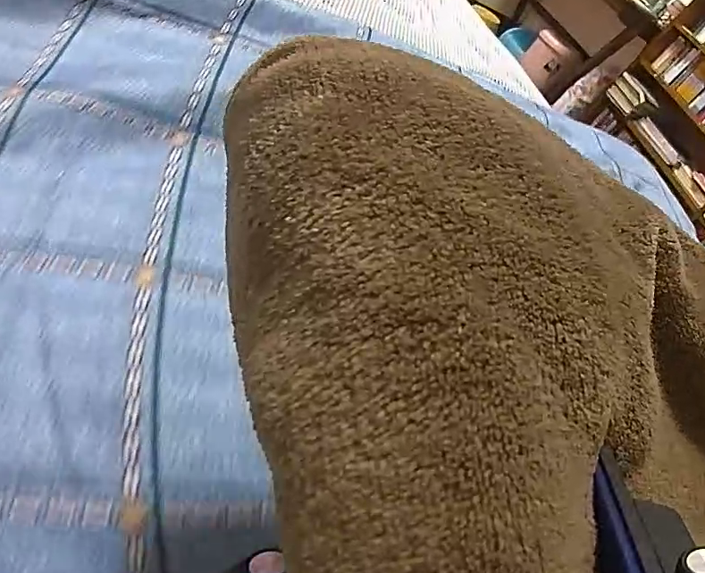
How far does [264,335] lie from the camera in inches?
3.81

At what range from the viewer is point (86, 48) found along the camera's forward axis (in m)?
0.361

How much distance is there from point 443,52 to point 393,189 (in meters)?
1.280

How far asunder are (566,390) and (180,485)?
0.198 m

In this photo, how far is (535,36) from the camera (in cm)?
282.7

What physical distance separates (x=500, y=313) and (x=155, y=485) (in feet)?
0.642

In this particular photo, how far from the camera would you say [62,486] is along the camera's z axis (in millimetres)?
203

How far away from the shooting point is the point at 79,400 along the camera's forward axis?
0.231m

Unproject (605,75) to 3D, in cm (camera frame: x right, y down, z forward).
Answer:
(116.5, -104.8, 232.0)

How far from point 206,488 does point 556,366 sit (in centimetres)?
19.6

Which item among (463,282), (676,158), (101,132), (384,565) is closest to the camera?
(384,565)

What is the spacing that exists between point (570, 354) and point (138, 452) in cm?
20.5

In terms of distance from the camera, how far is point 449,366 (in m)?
0.081

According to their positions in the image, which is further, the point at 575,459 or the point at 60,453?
the point at 60,453

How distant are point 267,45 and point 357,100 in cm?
39.3

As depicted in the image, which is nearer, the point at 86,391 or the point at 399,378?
the point at 399,378

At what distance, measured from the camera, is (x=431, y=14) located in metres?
1.422

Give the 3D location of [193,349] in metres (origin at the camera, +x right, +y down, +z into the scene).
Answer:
(-0.084, 0.031, 0.279)

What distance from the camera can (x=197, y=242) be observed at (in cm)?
32.4

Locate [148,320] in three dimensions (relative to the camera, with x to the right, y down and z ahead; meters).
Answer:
(-0.108, 0.016, 0.276)

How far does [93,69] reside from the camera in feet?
1.163

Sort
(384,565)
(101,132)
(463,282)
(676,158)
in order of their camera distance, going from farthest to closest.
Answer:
(676,158) > (101,132) > (463,282) > (384,565)

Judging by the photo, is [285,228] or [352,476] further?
[285,228]
